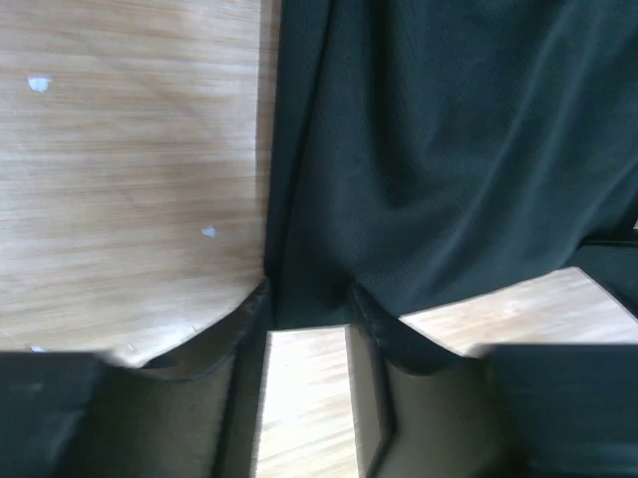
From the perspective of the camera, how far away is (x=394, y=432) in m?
0.069

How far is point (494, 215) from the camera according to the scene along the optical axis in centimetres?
16.9

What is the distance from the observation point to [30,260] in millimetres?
110

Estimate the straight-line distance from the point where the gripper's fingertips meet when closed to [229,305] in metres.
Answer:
0.031

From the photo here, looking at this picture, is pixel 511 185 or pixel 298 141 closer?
pixel 298 141

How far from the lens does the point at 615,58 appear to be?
0.155 meters

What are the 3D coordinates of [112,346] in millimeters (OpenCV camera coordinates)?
(-72, 36, 135)

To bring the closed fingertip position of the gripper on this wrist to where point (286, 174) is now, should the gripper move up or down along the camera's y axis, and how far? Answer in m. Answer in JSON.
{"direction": "up", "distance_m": 0.040}

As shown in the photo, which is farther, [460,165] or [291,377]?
[291,377]

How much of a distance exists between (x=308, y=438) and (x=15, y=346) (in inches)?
5.89

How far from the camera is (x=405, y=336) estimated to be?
0.304 ft

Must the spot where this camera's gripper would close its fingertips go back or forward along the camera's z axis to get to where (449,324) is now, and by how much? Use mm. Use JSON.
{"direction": "forward", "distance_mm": 69}

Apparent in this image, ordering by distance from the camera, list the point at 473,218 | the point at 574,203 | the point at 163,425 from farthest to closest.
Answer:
1. the point at 574,203
2. the point at 473,218
3. the point at 163,425

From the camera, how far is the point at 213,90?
0.109 metres

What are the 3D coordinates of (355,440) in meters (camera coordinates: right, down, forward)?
(0.021, 0.121, 0.236)

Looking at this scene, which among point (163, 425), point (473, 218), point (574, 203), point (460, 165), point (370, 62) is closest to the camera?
point (163, 425)

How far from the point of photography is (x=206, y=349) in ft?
0.277

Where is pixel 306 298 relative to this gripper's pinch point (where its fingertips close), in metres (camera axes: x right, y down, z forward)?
(-0.002, 0.004, 0.001)

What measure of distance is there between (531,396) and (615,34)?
0.179 m

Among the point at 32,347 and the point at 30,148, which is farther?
the point at 32,347

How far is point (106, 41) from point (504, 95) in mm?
127

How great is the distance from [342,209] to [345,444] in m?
0.165

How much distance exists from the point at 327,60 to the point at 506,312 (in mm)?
194

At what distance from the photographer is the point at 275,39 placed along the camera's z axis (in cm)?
11.0

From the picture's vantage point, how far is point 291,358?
17.6 centimetres

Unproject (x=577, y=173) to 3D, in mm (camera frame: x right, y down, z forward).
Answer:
(118, -31, 177)

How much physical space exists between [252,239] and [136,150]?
0.155 feet
